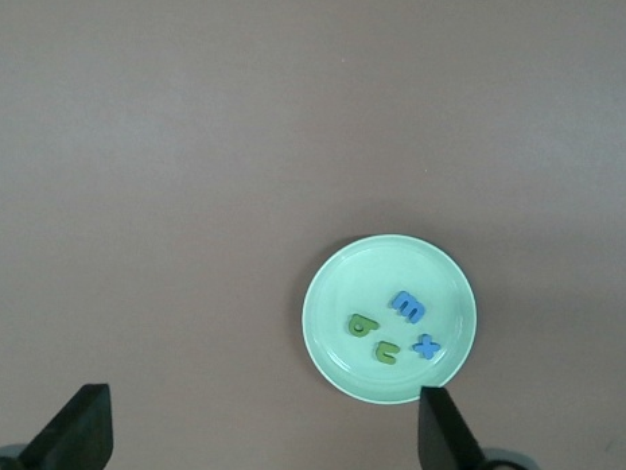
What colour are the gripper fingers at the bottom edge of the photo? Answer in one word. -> Black
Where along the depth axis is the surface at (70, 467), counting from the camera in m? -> approximately 0.124m
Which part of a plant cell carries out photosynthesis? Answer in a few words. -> The chloroplast
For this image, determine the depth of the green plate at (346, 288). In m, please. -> approximately 0.623m
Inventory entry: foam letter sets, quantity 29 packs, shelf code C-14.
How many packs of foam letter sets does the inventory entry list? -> The entry lists 29 packs of foam letter sets.
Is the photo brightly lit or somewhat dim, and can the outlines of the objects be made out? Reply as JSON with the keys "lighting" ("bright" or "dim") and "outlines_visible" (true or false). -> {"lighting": "dim", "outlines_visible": true}
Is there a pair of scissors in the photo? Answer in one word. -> No
